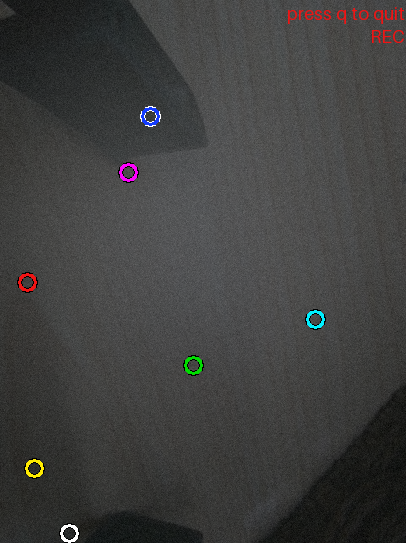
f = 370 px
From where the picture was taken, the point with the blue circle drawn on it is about 80 mm away.
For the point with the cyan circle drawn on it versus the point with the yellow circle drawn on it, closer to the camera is the point with the yellow circle drawn on it.
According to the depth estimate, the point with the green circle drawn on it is 143 mm from the camera.
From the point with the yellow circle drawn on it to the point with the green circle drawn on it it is 65 mm.
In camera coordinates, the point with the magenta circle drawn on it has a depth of 134 mm.
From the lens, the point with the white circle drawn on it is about 121 mm away.
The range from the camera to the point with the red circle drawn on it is 119 mm.
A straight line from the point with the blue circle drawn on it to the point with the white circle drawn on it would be 136 mm long.
